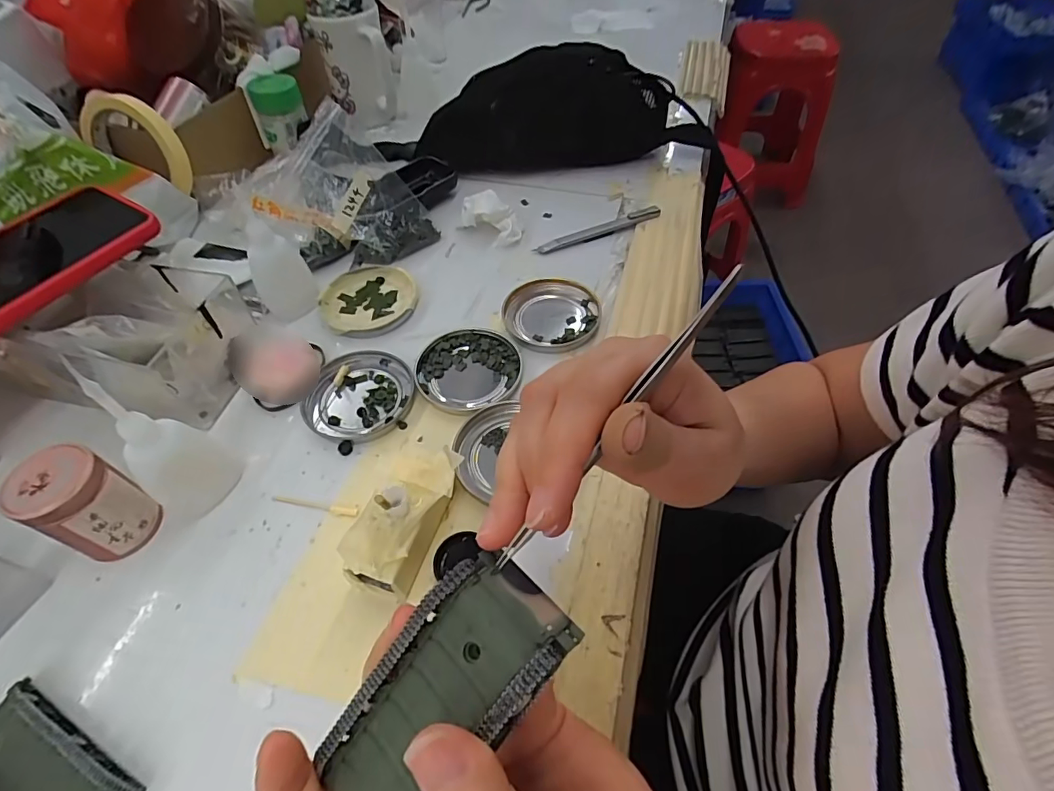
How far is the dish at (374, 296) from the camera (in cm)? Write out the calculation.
Endpoints: (319, 301), (418, 301)
Actual size ~ 8.5 cm
Size in pixels = 418 - 319 = 99 px
Focal length ~ 500 px
Depth = focal length * actual size / size in pixels = 500 * 8.5 / 99 = 42.9 cm
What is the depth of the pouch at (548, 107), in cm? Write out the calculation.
Endpoints: (414, 152), (706, 128)
Actual size ~ 32.2 cm
Size in pixels = sqrt((706 - 414)**2 + (152 - 128)**2) = 293 px
Depth = focal length * actual size / size in pixels = 500 * 32.2 / 293 = 54.9 cm
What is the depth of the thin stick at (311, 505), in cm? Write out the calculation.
Endpoints: (273, 500), (359, 511)
Actual size ~ 5.5 cm
Size in pixels = sqrt((359 - 273)**2 + (511 - 500)**2) = 87 px
Depth = focal length * actual size / size in pixels = 500 * 5.5 / 87 = 31.6 cm
